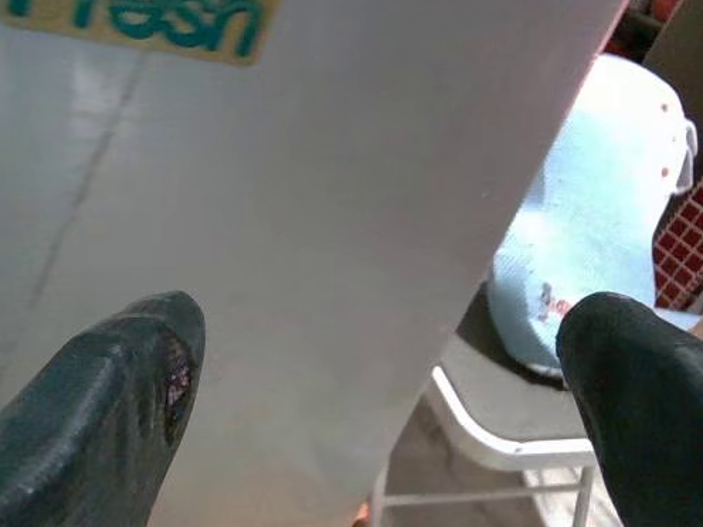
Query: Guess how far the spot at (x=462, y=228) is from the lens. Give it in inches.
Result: 16.7 inches
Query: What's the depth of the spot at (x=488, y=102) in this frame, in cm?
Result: 35.9 centimeters
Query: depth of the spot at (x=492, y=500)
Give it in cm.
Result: 105.9 centimeters
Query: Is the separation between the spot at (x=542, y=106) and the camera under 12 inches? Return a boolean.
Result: false
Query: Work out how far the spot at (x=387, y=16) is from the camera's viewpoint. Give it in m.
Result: 0.294 meters
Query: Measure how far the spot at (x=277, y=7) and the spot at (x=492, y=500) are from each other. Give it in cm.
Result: 101.1 centimeters
